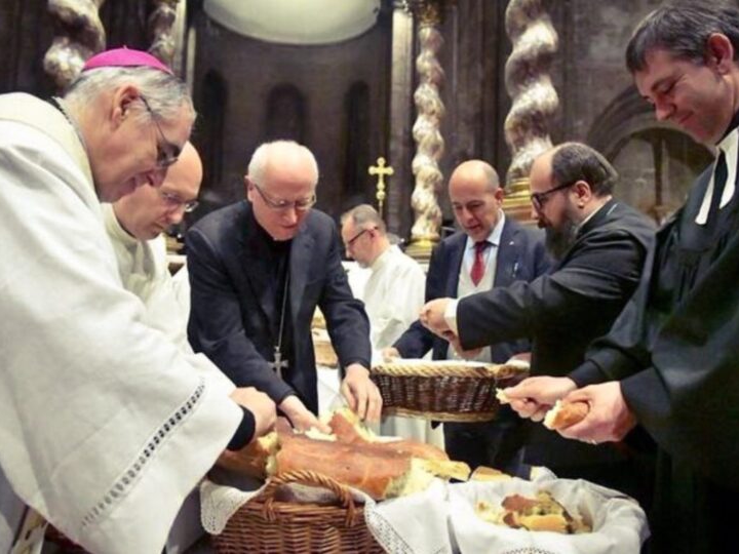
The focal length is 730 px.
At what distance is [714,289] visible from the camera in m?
1.68

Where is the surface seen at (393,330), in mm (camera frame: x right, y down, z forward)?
(174, 390, 5269)

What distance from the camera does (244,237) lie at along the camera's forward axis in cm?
299

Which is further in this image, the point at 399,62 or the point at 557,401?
the point at 399,62

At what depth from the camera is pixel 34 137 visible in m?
1.53

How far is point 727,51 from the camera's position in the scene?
188 centimetres

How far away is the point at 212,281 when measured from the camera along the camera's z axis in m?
2.85

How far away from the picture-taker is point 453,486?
5.85 ft

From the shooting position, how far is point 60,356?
1.33 m

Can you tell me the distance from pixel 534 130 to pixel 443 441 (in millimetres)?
4235

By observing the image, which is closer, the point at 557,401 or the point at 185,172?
the point at 557,401

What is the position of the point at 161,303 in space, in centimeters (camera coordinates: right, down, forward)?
(-69, 9, 239)

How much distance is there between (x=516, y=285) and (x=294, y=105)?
13805mm

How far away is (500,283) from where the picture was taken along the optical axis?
3.72 meters

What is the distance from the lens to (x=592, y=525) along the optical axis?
1.69 meters

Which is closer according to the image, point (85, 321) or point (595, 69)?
point (85, 321)

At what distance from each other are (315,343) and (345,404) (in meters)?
1.40

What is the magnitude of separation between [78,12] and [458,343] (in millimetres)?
6345

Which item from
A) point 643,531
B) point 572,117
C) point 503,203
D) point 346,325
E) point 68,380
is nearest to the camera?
point 68,380

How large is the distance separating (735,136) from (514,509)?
1.13 meters

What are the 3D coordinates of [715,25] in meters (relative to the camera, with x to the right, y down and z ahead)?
(0.89, -0.65, 1.88)

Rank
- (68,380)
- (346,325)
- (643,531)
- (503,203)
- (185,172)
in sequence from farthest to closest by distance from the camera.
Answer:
(503,203) > (346,325) > (185,172) > (643,531) > (68,380)

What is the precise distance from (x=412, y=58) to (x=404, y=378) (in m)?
9.86
